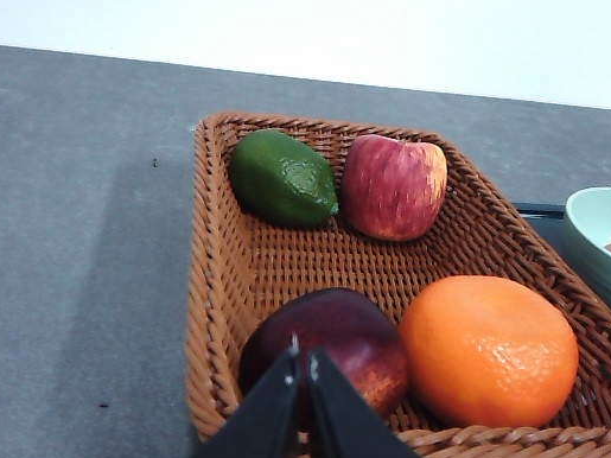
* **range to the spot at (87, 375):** 26 cm
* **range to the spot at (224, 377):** 18 cm
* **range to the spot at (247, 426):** 9 cm
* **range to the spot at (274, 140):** 36 cm
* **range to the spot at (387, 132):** 42 cm
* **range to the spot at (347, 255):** 36 cm
